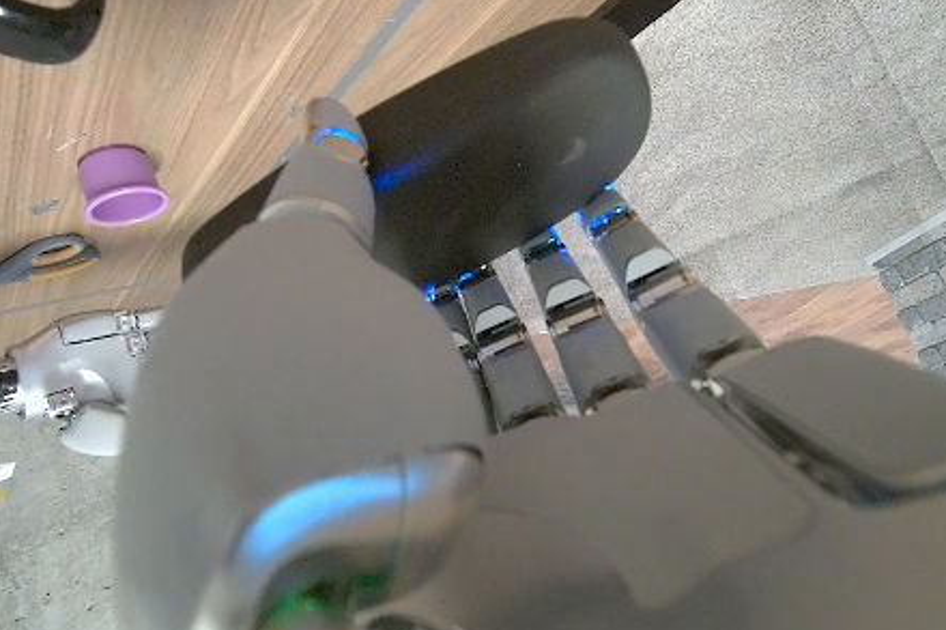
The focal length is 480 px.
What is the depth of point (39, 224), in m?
0.438
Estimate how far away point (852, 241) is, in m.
0.386
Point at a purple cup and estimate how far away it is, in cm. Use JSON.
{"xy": [125, 198], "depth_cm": 39.4}
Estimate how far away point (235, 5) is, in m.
0.301
